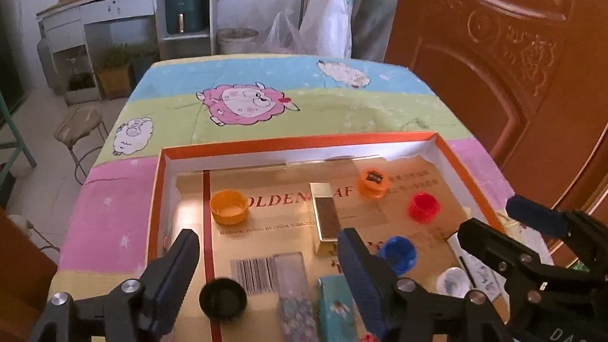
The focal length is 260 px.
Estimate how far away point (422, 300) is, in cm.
6.4
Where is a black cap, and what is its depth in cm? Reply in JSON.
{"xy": [224, 301], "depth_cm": 14.8}
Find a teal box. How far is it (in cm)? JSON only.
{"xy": [339, 328], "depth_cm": 13.8}
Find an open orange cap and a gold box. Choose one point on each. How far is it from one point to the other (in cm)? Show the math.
Open orange cap: pixel (229, 206), depth: about 21.0 cm
Gold box: pixel (326, 217), depth: about 18.5 cm
Difference in the image plane: about 7.5 cm
Depth difference = 21.0 - 18.5 = 2.5 cm
Straight-line distance = sqrt(difference in the image plane^2 + depth difference^2) = sqrt(7.5^2 + 2.5^2) = 7.9 cm
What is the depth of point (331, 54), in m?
1.263
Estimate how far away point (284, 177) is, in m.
0.242
